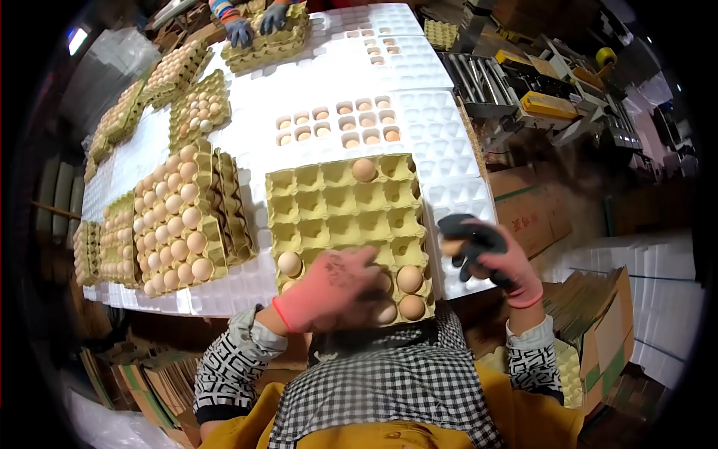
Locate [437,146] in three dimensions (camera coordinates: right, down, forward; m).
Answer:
(0.205, -0.227, 0.561)

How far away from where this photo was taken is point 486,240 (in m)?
0.26

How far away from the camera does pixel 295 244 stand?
1.287 ft

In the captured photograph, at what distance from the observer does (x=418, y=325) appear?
40.8 cm

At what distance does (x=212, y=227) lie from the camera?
13.67 inches

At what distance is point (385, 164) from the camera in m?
0.40

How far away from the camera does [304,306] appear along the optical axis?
27.0 centimetres

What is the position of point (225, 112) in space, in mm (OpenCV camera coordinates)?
(-438, -380, 570)

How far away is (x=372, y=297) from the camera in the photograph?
0.32m

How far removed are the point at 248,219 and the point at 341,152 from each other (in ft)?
0.98

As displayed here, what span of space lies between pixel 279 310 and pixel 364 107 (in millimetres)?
583

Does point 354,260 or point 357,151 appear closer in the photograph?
point 354,260

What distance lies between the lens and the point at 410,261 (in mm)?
377

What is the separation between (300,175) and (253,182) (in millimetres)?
252

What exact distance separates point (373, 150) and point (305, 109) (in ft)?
0.79

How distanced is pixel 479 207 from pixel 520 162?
131.0 centimetres

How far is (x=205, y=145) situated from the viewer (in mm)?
373

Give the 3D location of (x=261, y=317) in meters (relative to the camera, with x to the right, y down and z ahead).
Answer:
(-0.134, 0.116, 0.271)

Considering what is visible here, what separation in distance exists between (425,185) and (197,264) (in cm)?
54.0
